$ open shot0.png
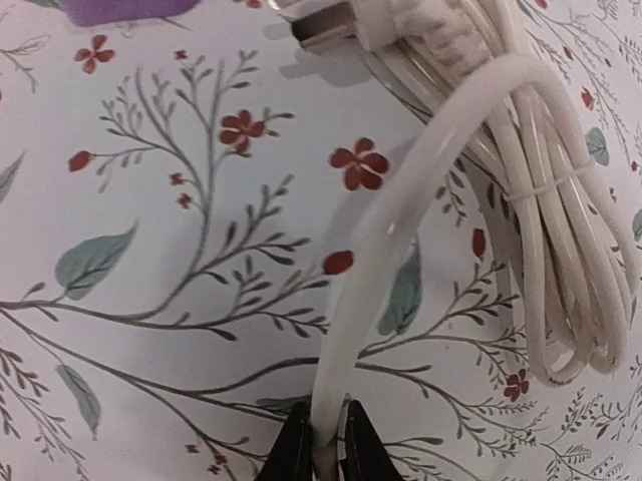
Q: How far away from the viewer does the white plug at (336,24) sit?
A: Close to 92 millimeters.
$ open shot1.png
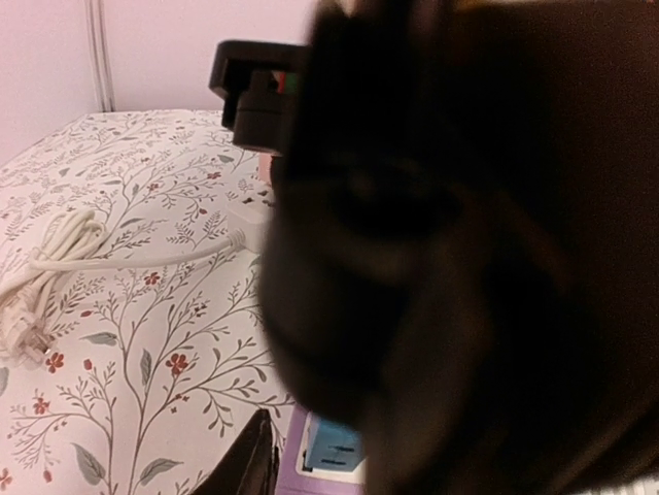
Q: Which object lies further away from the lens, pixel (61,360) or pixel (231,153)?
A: The more distant is pixel (231,153).
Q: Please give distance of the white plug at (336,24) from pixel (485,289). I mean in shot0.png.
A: ~99 millimeters
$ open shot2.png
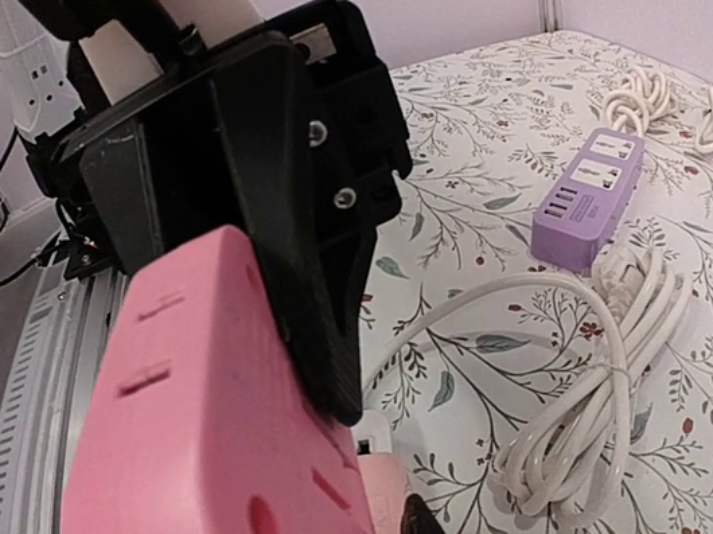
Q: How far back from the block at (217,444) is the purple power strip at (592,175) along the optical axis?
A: Around 274 millimeters, I think.
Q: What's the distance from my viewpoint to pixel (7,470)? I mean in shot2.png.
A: Approximately 250 millimeters.
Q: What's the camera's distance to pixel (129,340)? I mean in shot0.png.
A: I'd say 85 millimeters.
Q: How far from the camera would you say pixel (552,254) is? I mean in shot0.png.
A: Looks like 96 millimeters.
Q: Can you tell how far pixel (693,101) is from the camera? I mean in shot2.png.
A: Estimated at 429 millimeters.
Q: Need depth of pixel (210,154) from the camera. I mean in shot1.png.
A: Looks like 454 millimeters.
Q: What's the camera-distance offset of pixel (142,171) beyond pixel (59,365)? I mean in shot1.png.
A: The gap is 223 millimeters.
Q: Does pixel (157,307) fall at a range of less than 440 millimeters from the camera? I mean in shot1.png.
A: Yes.
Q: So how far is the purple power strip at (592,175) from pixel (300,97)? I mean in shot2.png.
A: Estimated: 289 millimeters.
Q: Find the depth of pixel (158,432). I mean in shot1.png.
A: 165 millimeters, roughly.
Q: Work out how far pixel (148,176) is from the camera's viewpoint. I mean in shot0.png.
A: Looks like 86 millimeters.
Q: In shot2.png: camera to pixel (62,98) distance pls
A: It's about 355 millimeters away.
